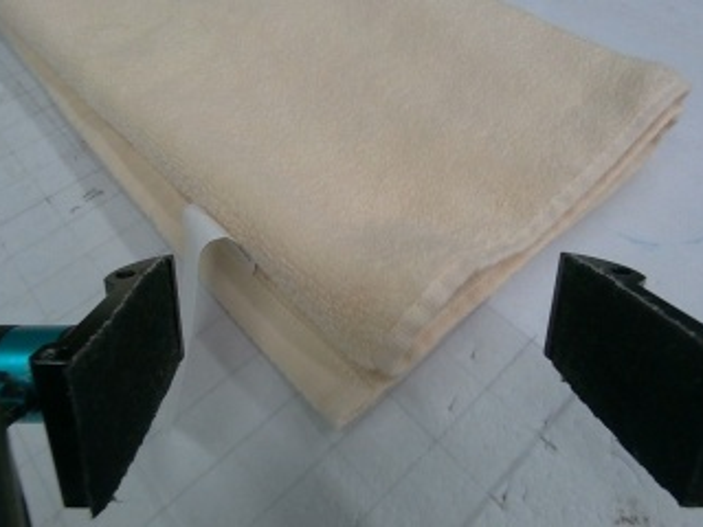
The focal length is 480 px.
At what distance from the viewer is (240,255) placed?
0.542ft

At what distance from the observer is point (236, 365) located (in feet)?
0.508

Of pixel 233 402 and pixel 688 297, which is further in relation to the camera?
pixel 688 297

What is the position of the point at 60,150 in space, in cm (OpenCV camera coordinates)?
(-13.3, -5.2, 20.7)

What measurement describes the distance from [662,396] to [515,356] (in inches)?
3.27

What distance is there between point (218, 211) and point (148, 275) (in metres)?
0.068

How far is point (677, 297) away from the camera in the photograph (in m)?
0.173

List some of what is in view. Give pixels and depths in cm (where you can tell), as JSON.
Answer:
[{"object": "white tag", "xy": [203, 247]}, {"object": "towel", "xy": [365, 165], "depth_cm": 17.3}]

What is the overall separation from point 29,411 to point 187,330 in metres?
0.093

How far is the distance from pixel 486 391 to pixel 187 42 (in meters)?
0.192

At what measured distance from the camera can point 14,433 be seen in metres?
0.133

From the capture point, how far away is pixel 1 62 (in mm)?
243

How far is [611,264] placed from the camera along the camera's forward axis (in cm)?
9.4

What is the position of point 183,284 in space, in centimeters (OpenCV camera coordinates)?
(-6.0, 0.7, 16.6)

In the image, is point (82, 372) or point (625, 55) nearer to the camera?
point (82, 372)

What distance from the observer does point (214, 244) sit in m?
0.169

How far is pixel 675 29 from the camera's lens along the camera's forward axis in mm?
264

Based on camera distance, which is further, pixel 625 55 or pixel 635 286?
pixel 625 55
